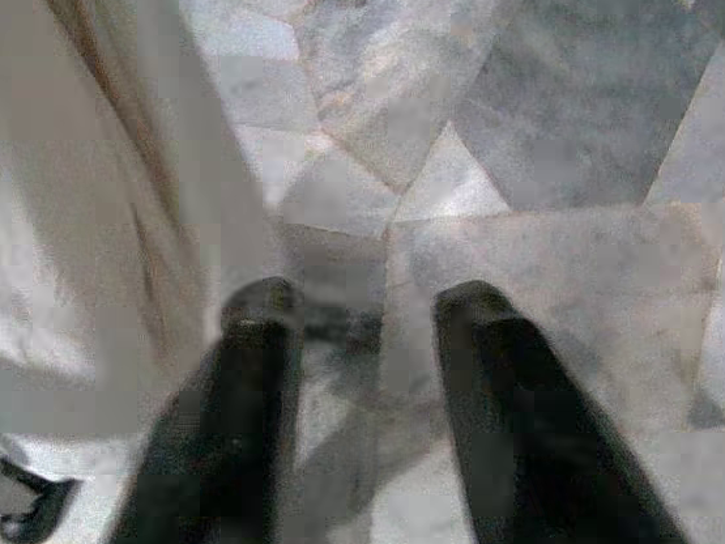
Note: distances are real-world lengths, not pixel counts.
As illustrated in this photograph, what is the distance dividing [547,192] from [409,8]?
1.229 feet

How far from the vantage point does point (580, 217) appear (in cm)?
75.4

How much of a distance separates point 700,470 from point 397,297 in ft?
1.408

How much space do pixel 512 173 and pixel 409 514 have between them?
48.4 centimetres

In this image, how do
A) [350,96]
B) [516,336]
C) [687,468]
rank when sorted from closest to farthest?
[516,336] < [687,468] < [350,96]

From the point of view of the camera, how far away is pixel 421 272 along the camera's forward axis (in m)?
0.733

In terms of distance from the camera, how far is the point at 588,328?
71.2 cm

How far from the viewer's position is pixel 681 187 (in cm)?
76.9

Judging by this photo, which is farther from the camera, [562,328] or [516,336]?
[562,328]

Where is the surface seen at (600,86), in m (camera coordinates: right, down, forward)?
(0.361, -0.281, 0.821)

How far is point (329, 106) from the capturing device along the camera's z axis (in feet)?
2.651

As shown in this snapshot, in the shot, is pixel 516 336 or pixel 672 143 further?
pixel 672 143

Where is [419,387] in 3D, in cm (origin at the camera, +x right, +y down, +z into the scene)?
(7.4, 15.1, 68.9)

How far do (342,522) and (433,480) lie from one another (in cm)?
12.1

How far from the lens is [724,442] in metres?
0.671

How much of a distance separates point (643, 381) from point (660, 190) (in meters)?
0.274

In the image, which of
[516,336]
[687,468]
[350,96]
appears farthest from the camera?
[350,96]

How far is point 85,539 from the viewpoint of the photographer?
62.7cm

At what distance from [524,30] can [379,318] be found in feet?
1.696

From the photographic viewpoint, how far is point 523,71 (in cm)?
82.6

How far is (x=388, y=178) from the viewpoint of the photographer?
77.3 cm

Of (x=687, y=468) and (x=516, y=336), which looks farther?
(x=687, y=468)

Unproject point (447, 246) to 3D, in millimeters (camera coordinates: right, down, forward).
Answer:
(118, -35, 744)
